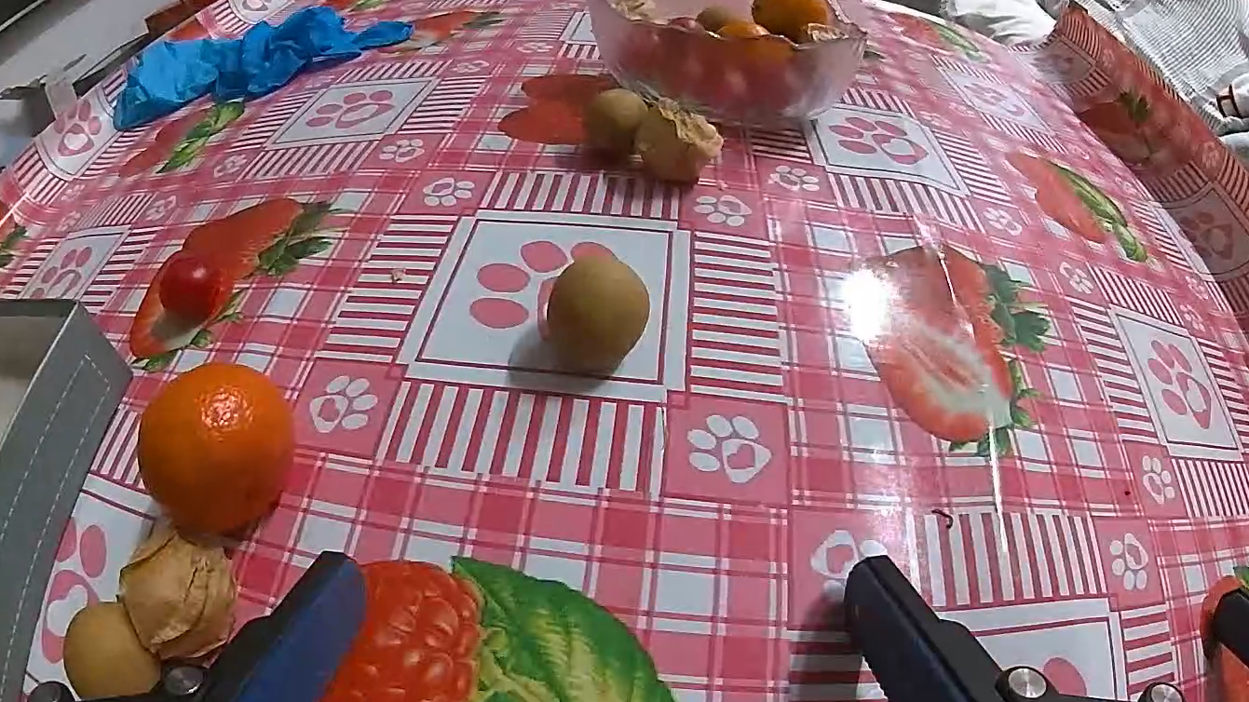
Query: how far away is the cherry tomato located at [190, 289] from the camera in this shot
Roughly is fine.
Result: It's roughly 6 in from the lens.
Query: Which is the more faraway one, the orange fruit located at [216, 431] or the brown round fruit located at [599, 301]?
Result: The brown round fruit is the more distant one.
